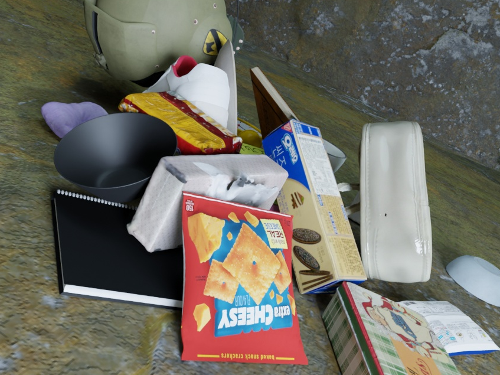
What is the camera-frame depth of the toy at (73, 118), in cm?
73.2
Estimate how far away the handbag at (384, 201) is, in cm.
75.9
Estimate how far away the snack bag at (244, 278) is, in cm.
49.0
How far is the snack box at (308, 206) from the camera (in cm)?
64.8
